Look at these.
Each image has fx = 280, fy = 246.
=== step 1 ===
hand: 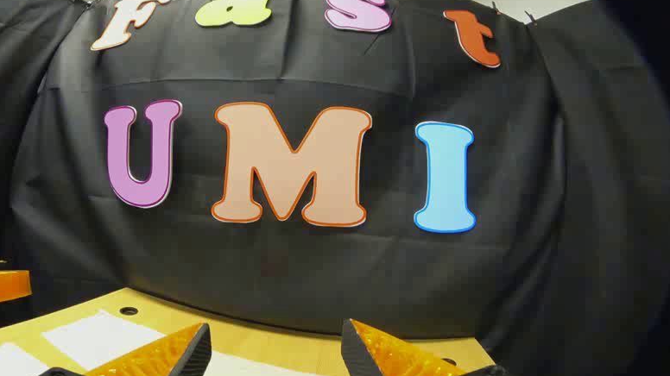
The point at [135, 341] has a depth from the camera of 0.399 metres.
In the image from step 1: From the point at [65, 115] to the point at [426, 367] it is 1.046 metres.
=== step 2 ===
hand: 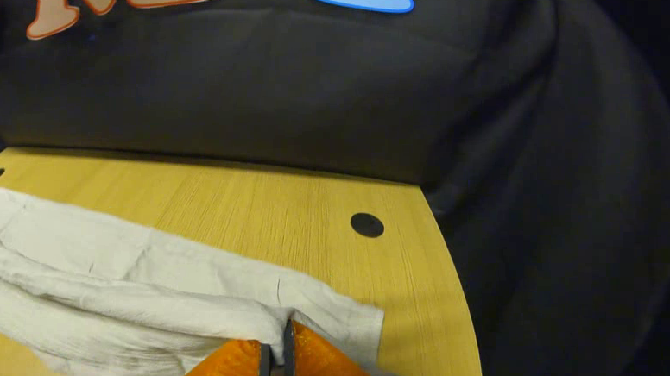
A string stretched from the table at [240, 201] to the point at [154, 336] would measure 0.299 metres.
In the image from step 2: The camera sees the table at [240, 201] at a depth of 0.418 metres.
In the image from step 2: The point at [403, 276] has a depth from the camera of 0.357 metres.
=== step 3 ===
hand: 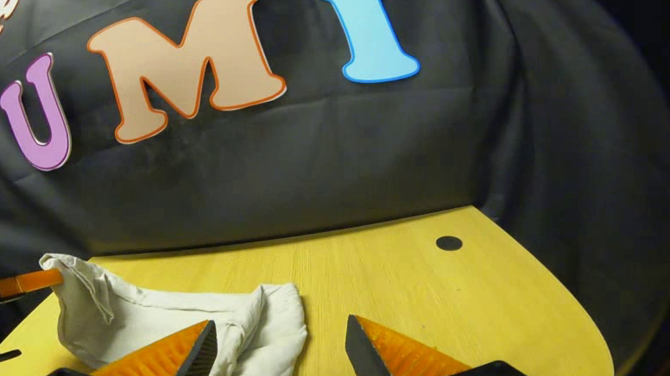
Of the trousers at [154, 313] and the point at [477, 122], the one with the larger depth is the point at [477, 122].
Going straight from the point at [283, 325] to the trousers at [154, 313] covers 0.251 metres.
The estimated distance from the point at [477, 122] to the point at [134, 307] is 0.844 metres.
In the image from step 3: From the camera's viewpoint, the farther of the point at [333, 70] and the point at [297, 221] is the point at [297, 221].
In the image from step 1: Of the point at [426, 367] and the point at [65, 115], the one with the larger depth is the point at [65, 115].
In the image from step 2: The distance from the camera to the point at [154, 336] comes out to 0.136 metres.
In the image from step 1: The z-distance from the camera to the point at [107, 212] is 0.563 metres.
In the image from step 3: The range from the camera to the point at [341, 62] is 0.492 metres.
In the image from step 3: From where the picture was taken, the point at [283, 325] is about 0.331 metres away.
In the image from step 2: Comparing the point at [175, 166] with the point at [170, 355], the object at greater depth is the point at [175, 166].
